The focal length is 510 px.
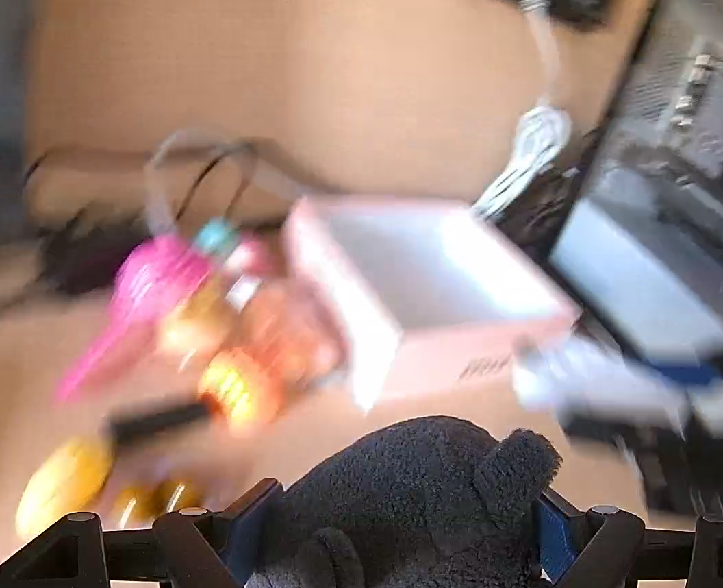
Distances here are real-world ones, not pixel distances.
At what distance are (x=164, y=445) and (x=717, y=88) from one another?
0.565 m

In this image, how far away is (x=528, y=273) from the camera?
0.471 m

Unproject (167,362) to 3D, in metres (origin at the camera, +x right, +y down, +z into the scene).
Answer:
(-0.145, 0.047, 0.357)

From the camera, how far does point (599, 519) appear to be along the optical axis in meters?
0.089

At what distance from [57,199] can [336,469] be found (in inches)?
16.53

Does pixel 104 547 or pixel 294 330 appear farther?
pixel 294 330

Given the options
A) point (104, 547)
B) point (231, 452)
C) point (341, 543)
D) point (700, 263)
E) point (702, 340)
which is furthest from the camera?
point (700, 263)

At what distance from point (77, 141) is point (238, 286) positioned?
0.205 metres

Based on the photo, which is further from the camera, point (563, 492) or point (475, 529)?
point (563, 492)

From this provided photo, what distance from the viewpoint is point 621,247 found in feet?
1.646

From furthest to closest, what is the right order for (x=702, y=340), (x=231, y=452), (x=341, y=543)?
(x=702, y=340), (x=231, y=452), (x=341, y=543)

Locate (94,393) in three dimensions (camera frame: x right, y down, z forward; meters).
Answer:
(-0.188, 0.063, 0.317)

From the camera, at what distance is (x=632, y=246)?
0.487 metres

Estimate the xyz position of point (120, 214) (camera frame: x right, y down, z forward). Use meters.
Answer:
(-0.229, -0.081, 0.445)

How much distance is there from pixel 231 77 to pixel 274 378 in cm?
27.0

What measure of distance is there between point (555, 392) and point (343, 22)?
38.0 cm

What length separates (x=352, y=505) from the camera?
0.365ft

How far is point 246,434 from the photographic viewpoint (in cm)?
32.4

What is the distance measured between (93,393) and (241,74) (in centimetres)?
29.0

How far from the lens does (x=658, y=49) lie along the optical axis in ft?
1.408

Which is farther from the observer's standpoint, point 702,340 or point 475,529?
point 702,340

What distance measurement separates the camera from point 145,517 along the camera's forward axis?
0.242m

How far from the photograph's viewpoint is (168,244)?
386 mm
